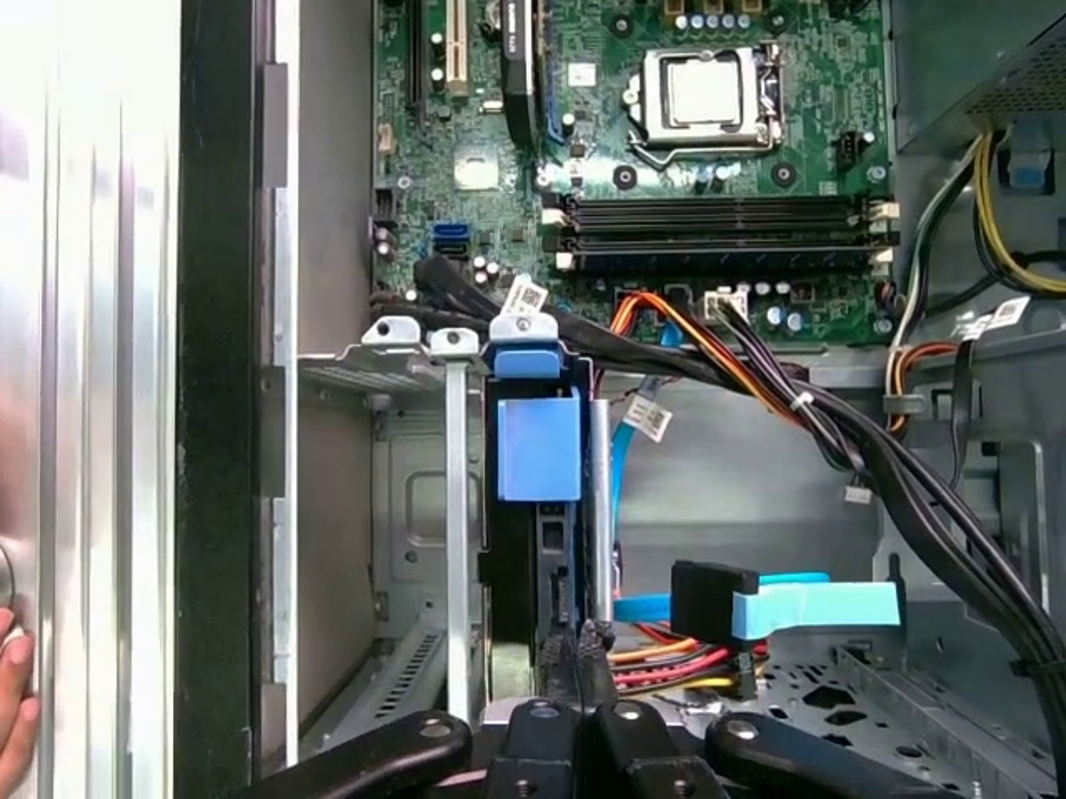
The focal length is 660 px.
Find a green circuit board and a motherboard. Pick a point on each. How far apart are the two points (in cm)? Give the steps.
Green circuit board: pixel (450, 165), depth ≈ 31.3 cm
Motherboard: pixel (690, 150), depth ≈ 30.8 cm
Difference across the image ≈ 11.3 cm
Depth difference = 31.3 - 30.8 = 0.5 cm
Total distance = sqrt(difference across the image^2 + depth difference^2) = sqrt(11.3^2 + 0.5^2) = 11.3 cm
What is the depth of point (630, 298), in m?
0.278
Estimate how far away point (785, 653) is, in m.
0.312
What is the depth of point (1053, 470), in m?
0.210
